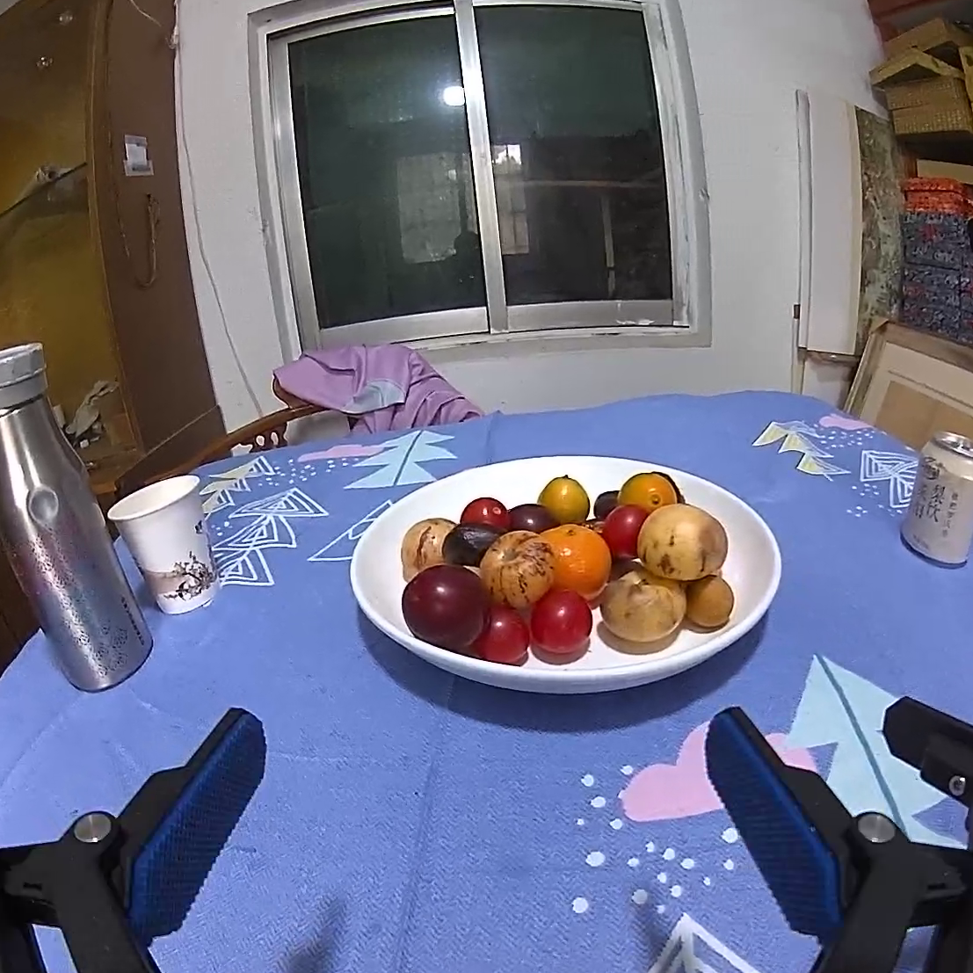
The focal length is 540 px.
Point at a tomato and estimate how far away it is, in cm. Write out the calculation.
Pixel: (562, 621)
Endpoints: (561, 589), (561, 655)
Size in pixels = 655 − 589 = 66 px
Physical size ≈ 3.3 cm
Distance = focal length × physical size ÷ size in pixels = 540 × 3.3 ÷ 66 = 27.0 cm
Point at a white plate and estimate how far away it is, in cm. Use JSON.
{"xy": [753, 554], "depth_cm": 30.1}
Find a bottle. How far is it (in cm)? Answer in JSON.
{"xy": [50, 526], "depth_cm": 23.6}
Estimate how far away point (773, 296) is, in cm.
125.5
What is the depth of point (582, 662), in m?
0.265
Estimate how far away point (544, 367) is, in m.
1.378
